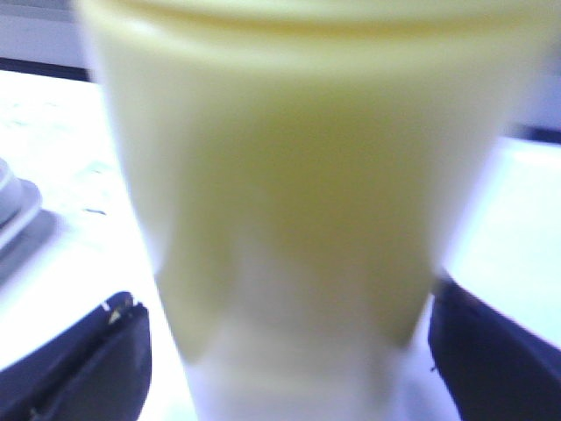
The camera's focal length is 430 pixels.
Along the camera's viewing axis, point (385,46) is 0.18 metres out.
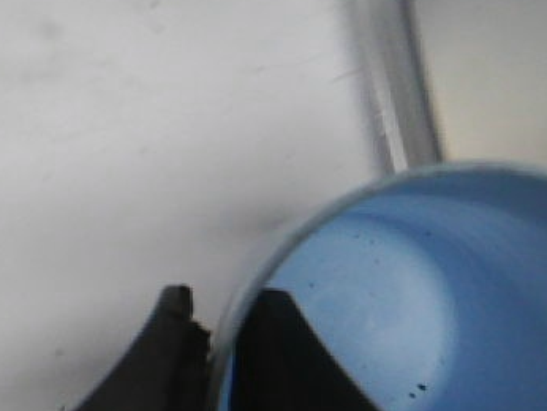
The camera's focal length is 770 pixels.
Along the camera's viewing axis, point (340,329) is 0.20 metres out.
